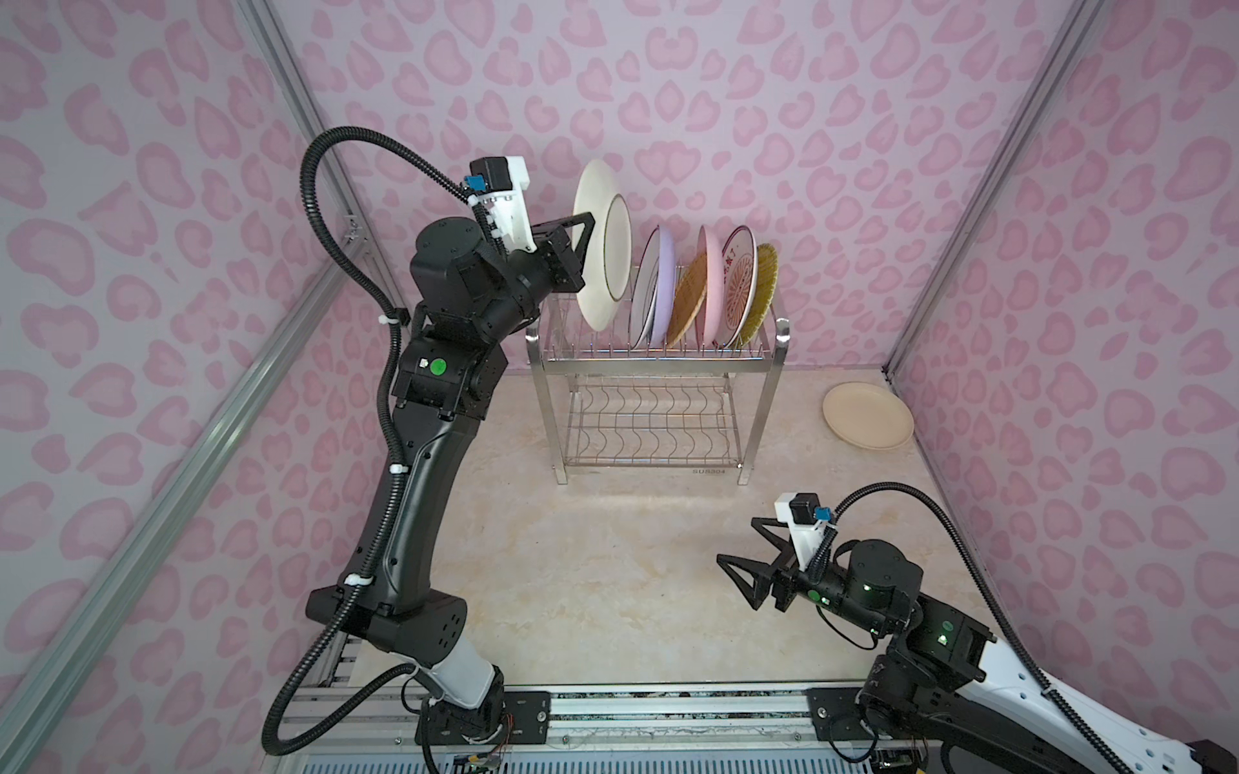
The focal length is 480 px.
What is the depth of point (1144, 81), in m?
0.66
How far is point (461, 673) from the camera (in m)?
0.58
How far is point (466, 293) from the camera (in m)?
0.42
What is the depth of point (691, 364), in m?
0.75
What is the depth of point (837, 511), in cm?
58.2
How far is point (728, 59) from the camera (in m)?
0.77
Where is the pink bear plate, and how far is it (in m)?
(706, 334), 0.744 m
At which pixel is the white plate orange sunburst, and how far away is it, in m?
(738, 259), 0.823 m
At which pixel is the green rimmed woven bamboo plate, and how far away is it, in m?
(768, 291), 0.724 m
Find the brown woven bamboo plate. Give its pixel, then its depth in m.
(686, 294), 0.863 m
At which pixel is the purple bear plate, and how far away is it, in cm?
(666, 268), 69.8 cm
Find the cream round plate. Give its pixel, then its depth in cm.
(874, 419), 116.7 cm
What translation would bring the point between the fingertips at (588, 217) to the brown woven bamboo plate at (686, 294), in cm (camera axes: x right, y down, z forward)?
14.6, 1.9, 29.6
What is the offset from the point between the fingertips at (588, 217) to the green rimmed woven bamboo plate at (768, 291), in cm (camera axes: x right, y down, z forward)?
25.3, 4.8, 15.8
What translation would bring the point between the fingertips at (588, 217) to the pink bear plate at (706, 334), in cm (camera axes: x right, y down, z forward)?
16.3, 10.9, 17.7
